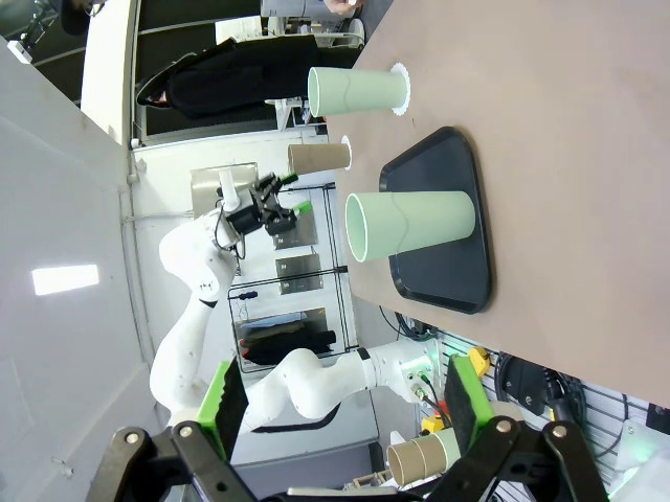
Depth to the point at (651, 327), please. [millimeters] roughly 236 millimeters
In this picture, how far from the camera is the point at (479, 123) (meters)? roughly 0.434 meters
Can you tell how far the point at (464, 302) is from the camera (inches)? roughly 21.0 inches
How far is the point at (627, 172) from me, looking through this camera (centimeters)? roughly 24.4 centimeters
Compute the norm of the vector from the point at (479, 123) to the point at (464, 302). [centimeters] roughly 25.4 centimeters
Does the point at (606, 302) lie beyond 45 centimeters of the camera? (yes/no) no
